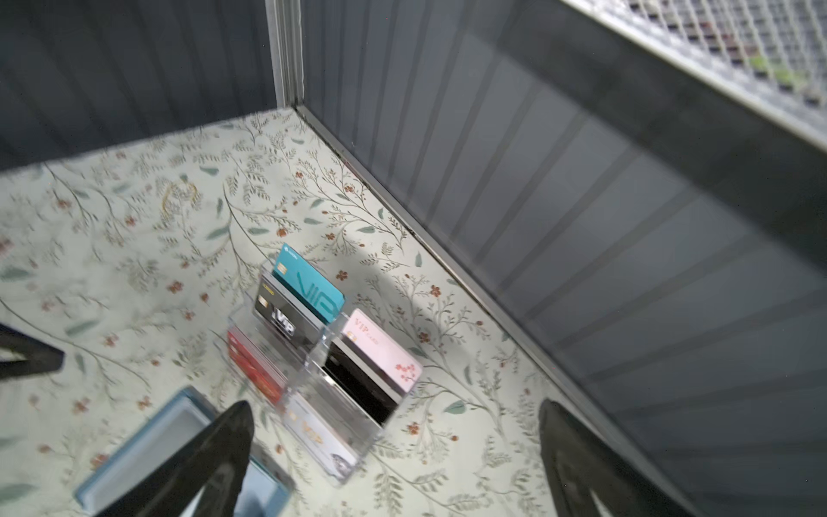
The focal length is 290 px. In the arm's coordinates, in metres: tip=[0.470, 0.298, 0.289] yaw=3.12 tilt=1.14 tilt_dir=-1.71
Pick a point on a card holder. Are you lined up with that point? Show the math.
Card holder: at (297, 366)
Where the gripper would land if lowered vertically: (327, 468)
Gap right in the image ≈ -0.045 m
Gap up in the image ≈ 0.081 m
Image right, in the arm's axes = (cos(yaw), sin(yaw)) = (cos(3.12), sin(3.12)) = (-1.000, 0.022)
Image up, in the arm's axes = (-sin(yaw), cos(yaw)) = (-0.022, -1.000)
Move = gap right * image right + gap up * image up = -0.045 * (-1.000, 0.022) + 0.081 * (-0.022, -1.000) = (0.043, -0.082) m
Goal = tip + move = (0.470, 0.298) + (0.043, -0.082) = (0.513, 0.216) m
Distance to move = sqrt(0.043^2 + (-0.082)^2) = 0.093 m
Lined up (within 0.02 m)? 0.093 >= 0.02, so no
